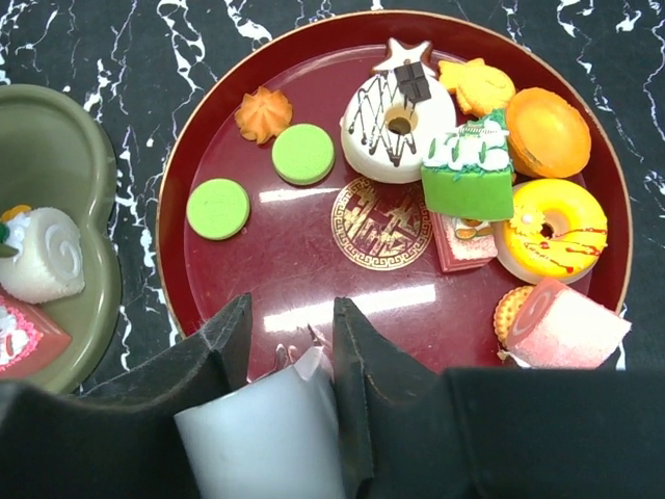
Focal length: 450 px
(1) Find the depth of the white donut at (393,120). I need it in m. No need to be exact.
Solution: approx. 0.28 meters
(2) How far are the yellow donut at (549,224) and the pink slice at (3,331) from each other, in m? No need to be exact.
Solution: approx. 0.35 meters
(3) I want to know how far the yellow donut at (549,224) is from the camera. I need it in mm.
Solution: approx. 293 millimeters
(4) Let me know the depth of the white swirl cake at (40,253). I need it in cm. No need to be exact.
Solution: approx. 27 centimeters
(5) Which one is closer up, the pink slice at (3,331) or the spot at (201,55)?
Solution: the pink slice at (3,331)
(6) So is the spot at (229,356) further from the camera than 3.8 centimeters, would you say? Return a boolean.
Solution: true
